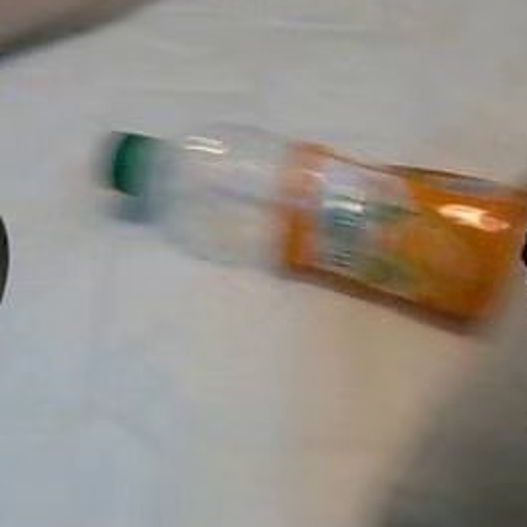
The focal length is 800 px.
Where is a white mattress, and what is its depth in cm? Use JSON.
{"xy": [191, 428], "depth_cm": 29.2}
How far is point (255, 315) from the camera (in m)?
0.333
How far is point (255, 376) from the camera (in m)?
0.309
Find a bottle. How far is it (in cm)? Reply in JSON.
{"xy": [420, 239], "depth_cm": 32.8}
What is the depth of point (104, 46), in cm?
50.8
